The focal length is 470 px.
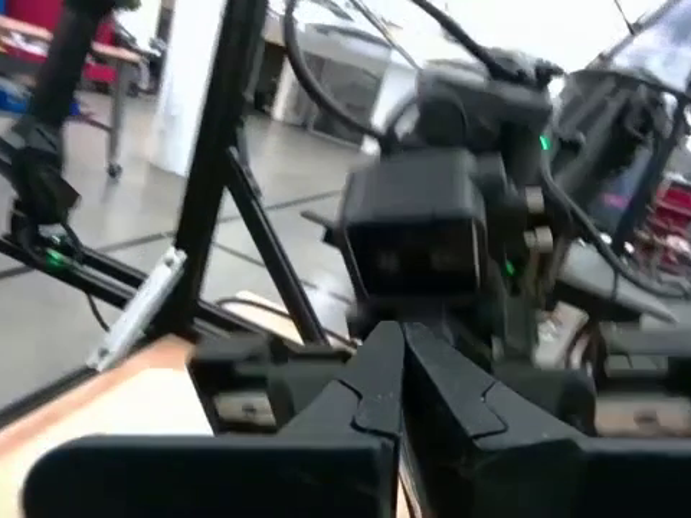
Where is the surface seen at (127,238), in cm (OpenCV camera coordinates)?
(-127.9, -12.2, 277.7)

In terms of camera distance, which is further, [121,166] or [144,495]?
[121,166]

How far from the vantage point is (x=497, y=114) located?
19.3 centimetres

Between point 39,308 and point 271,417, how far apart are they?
2266 millimetres

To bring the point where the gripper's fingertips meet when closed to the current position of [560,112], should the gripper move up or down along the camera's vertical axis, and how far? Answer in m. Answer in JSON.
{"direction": "up", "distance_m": 0.132}

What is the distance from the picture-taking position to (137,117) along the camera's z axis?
15.723 ft

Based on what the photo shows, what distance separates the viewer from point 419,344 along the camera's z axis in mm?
91

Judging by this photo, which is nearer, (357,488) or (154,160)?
(357,488)

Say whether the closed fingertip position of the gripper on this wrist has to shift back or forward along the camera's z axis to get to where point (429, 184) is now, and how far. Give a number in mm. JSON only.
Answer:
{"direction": "forward", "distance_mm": 49}

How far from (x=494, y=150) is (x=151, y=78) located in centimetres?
498.1

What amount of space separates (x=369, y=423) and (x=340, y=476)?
1.04 inches

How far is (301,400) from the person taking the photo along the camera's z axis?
15.3cm

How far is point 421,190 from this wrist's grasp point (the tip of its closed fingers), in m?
0.065

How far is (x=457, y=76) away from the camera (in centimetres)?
19.6

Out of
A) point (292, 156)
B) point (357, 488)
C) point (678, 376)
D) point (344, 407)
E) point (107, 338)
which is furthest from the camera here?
point (292, 156)

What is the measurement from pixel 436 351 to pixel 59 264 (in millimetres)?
674

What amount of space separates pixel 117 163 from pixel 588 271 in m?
3.779

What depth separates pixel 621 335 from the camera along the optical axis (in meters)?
0.146

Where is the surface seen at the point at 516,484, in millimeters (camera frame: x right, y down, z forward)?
(17, 23, 46)

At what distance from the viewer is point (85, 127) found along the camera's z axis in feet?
15.273

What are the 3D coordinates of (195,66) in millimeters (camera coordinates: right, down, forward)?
(-1190, -1525, 3743)

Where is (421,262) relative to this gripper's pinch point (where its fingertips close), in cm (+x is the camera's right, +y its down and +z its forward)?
(1.3, -1.8, 5.5)

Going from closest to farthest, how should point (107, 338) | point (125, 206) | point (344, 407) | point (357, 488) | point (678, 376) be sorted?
point (357, 488)
point (344, 407)
point (678, 376)
point (107, 338)
point (125, 206)

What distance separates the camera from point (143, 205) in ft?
11.034

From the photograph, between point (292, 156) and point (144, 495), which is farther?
point (292, 156)

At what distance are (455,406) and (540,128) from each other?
16.6cm

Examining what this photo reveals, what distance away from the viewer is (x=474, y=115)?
195 millimetres
